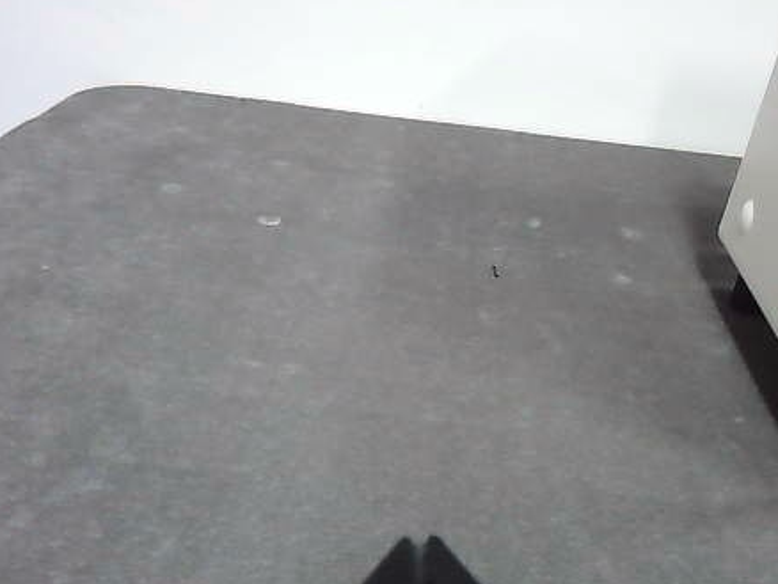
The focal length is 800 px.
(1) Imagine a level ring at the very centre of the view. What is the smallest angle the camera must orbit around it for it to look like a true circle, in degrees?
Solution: 62°
